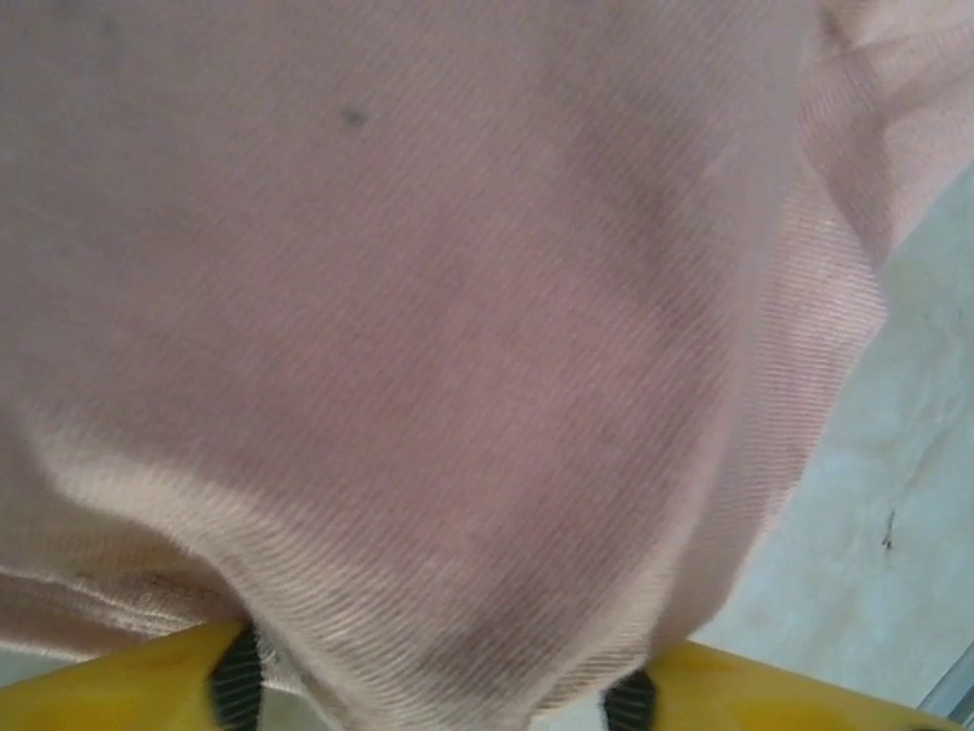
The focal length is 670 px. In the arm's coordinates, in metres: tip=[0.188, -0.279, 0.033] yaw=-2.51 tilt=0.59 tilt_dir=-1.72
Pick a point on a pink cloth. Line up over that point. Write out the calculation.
Pink cloth: at (416, 336)
Going straight down, the gripper lands at: (381, 615)
Error right in the picture ≈ -0.012 m (as if seen from straight overhead; perspective puts the point's pixel right of the landing spot)
Error up in the picture ≈ 0.043 m
Picture right, in the arm's axes = (cos(yaw), sin(yaw)) = (cos(-2.51), sin(-2.51)) = (-0.807, -0.590)
Picture up, in the arm's axes = (-sin(yaw), cos(yaw)) = (0.590, -0.807)
Move = error right × picture right + error up × picture up = -0.012 × (-0.807, -0.590) + 0.043 × (0.590, -0.807) = (0.035, -0.028) m
New position = tip + move = (0.188, -0.279) + (0.035, -0.028) = (0.223, -0.307) m
Length of the move = √(0.035² + (-0.028)²) = 0.045 m
Already lined up (within 0.02 m)? 0.045 ≥ 0.02, so no
